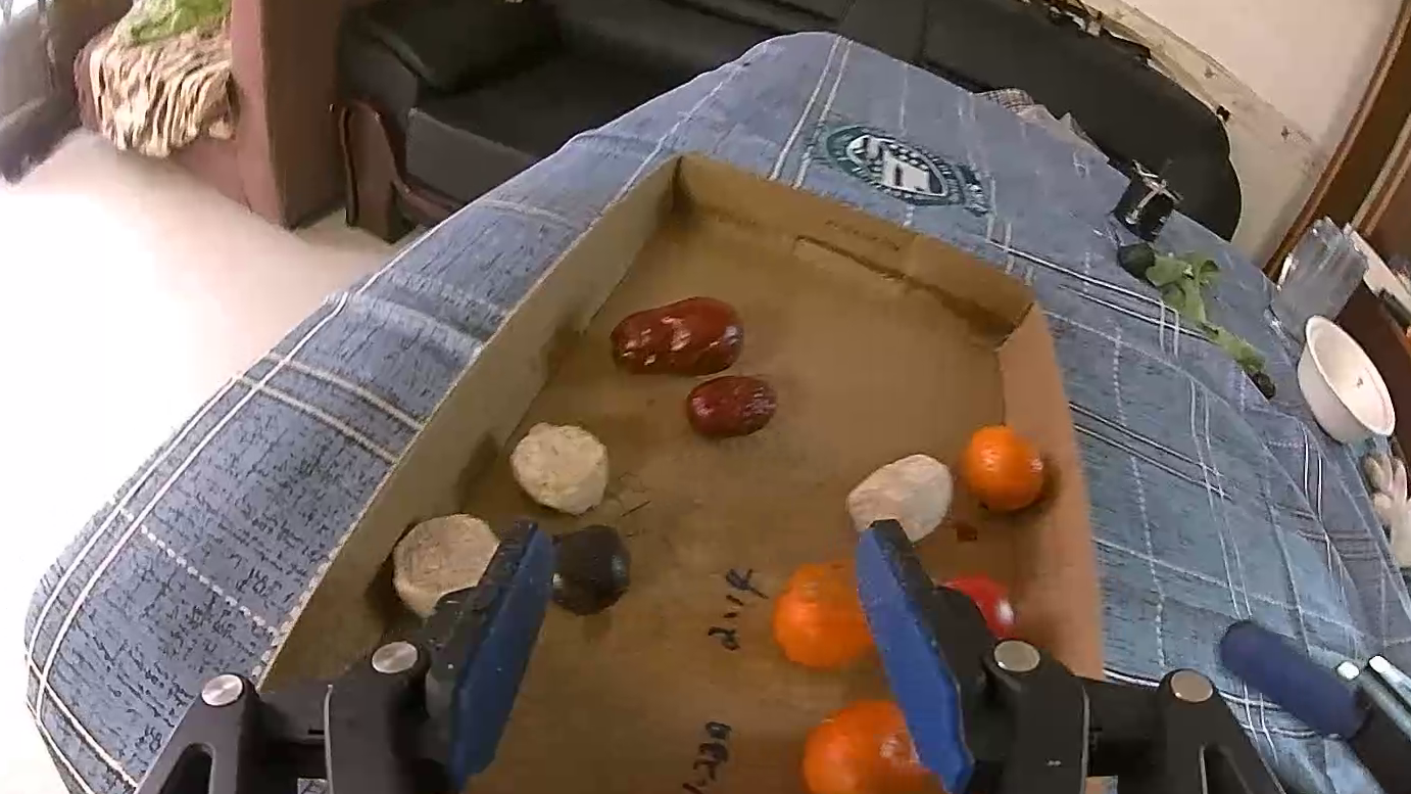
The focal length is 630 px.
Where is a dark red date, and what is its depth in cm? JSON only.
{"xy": [695, 336], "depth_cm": 22.2}
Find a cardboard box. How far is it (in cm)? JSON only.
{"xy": [893, 345], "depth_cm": 28.5}
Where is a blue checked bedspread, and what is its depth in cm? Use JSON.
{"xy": [1228, 511], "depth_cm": 26.9}
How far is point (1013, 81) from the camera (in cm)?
114.7
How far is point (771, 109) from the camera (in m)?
0.453
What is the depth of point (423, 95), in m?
1.099
